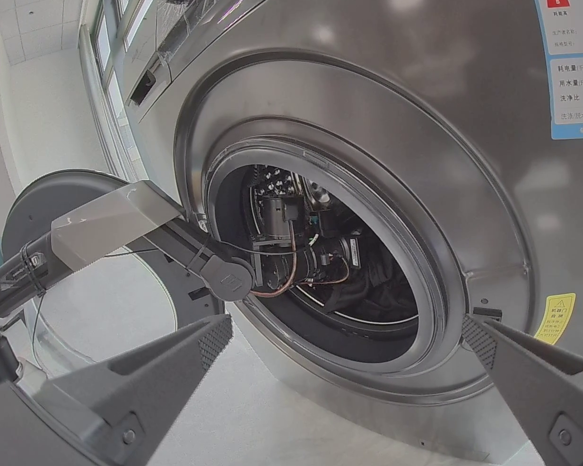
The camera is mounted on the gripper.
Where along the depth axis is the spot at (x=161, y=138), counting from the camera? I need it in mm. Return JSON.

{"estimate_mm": 326}

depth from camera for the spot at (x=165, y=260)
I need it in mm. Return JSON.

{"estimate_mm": 374}

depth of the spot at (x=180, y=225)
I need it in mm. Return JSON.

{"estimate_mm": 279}

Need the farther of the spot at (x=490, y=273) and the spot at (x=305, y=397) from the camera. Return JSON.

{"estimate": "spot at (x=305, y=397)"}

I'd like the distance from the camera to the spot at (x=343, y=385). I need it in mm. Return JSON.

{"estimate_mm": 378}

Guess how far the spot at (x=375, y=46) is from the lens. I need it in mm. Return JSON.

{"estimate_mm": 95}

